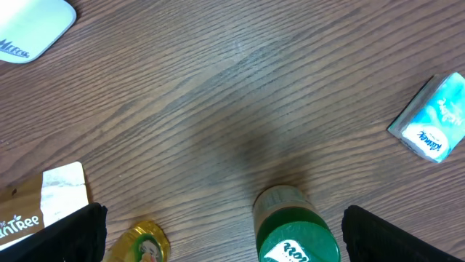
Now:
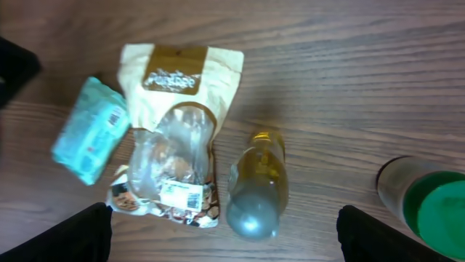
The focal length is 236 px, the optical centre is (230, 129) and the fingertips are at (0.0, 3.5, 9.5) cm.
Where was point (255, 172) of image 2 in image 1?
out of view
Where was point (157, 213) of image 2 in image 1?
out of view
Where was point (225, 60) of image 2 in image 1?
[64, 178]
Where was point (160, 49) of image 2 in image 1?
out of view
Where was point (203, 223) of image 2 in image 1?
out of view
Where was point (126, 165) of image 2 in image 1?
out of view
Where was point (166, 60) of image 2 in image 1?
[1, 207]
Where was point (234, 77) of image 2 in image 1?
[79, 190]
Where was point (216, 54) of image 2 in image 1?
[52, 177]
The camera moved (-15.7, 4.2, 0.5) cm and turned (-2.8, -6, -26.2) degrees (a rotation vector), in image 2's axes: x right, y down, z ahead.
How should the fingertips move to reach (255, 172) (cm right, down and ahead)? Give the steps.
Match in image 1: out of view, so can't triangulate
Depth by eye ≈ 14.6 cm
Right of the camera = (x − centre x) × depth ÷ focal length = (255 − 230) × 14.6 ÷ 236 = 1.5 cm
Down from the camera = (y − centre y) × depth ÷ focal length = (172 − 129) × 14.6 ÷ 236 = 2.7 cm
Offset = (right, down, depth) − fingertips = (1.5, 2.7, 14.6) − (0.0, 3.5, 9.5) = (1.5, -0.8, 5.1) cm
Between the fingers? no
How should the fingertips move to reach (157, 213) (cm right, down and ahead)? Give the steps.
Match in image 1: out of view, so can't triangulate
Depth by eye ≈ 29.9 cm
Right of the camera = (x − centre x) × depth ÷ focal length = (157 − 230) × 29.9 ÷ 236 = -9.2 cm
Down from the camera = (y − centre y) × depth ÷ focal length = (213 − 129) × 29.9 ÷ 236 = 10.6 cm
Offset = (right, down, depth) − fingertips = (-9.2, 10.6, 29.9) − (0.0, 3.5, 9.5) = (-9.2, 7.1, 20.4) cm
Between the fingers? no
